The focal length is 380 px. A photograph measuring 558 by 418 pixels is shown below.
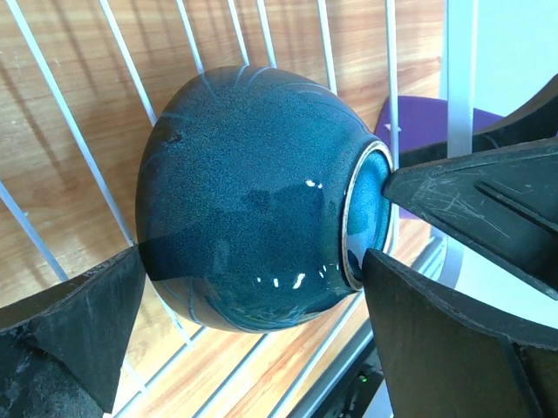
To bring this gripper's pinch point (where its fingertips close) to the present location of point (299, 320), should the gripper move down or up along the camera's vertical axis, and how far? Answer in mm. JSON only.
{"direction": "down", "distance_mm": 23}

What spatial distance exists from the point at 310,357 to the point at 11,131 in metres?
0.299

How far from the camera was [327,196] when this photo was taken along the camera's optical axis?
0.415 feet

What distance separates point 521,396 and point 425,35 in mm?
415

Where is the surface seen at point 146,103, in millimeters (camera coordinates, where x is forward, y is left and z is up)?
(168, 60, 48)

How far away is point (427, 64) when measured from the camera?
0.422m

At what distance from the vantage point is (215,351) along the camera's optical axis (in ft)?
0.792

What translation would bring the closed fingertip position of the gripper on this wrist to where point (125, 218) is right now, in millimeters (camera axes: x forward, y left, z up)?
(24, 62, 15)

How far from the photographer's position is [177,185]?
12.7 centimetres

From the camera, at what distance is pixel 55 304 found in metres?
0.085

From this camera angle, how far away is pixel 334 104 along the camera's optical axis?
0.144 meters

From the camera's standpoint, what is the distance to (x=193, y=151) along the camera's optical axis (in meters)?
0.128

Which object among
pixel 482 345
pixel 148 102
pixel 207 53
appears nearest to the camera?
pixel 482 345

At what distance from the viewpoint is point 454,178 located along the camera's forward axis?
0.157 metres

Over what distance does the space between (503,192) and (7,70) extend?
193mm

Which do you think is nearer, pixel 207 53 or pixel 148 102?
pixel 148 102

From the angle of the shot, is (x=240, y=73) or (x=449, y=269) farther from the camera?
(x=449, y=269)

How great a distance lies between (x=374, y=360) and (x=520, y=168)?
1.139 feet

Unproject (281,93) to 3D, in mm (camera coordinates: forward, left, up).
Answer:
(137, -1, 42)

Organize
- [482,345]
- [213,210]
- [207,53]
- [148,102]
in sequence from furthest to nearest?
[207,53] → [148,102] → [213,210] → [482,345]

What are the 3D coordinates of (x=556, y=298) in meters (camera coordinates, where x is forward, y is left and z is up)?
(0.152, -0.108, -0.035)

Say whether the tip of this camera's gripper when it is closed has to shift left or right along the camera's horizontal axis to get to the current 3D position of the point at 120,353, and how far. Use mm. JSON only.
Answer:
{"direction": "left", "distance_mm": 42}

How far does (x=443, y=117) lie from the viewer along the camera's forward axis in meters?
0.331

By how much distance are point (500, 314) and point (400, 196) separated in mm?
77

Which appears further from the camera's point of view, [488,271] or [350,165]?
[488,271]

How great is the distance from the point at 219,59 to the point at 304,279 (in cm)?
13.2

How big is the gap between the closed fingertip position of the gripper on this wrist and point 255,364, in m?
0.164
